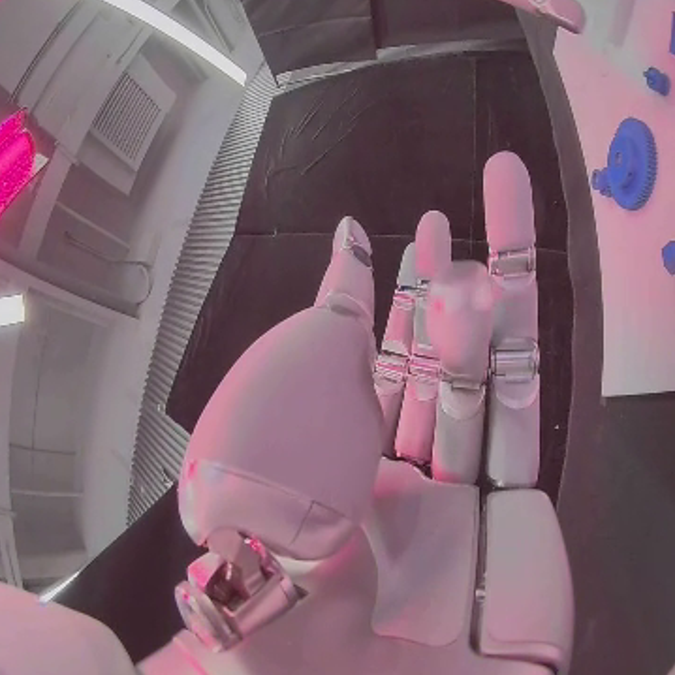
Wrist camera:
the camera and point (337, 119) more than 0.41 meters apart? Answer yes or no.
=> Yes
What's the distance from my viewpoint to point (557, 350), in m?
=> I'd say 0.527 meters.
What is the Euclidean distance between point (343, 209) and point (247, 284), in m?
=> ~0.451 meters
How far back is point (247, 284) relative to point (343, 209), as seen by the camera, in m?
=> Point (247, 284) is 0.129 meters farther back.
